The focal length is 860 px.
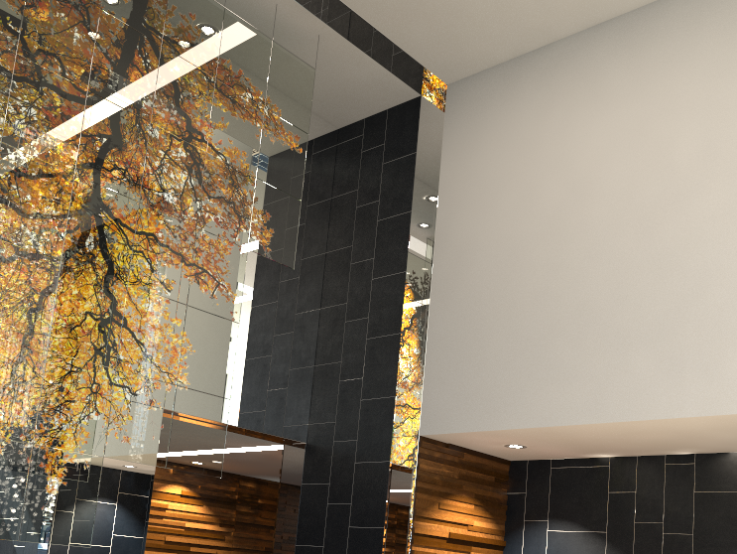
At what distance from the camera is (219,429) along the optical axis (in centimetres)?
601

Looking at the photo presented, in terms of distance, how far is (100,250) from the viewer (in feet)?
18.5

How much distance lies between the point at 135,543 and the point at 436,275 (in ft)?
10.7

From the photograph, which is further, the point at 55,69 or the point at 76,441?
the point at 55,69

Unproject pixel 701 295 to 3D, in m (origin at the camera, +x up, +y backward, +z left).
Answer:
(-0.11, -5.60, -2.19)

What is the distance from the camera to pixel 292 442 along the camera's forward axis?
782cm

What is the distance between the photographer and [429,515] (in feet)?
22.2

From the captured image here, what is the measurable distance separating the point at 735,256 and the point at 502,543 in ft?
11.0

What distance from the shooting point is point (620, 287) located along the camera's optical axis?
6.04 meters

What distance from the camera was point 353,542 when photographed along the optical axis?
7005mm

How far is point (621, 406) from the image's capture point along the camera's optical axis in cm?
572

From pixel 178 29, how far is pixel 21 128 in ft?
4.92

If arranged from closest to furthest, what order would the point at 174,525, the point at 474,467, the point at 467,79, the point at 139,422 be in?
the point at 139,422
the point at 474,467
the point at 467,79
the point at 174,525

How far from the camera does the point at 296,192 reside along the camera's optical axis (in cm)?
699

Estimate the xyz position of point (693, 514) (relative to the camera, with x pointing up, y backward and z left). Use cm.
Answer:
(-183, -637, -255)

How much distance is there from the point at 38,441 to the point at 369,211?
13.1 ft

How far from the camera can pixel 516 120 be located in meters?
7.25

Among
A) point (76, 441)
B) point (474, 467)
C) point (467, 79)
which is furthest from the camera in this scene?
point (467, 79)

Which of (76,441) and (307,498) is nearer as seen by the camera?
(76,441)

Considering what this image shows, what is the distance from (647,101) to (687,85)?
0.99 feet

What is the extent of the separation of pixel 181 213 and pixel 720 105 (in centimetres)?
374

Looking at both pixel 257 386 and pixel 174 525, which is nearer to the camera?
pixel 257 386

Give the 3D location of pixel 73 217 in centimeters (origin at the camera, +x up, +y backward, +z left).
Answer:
(34, -556, 181)
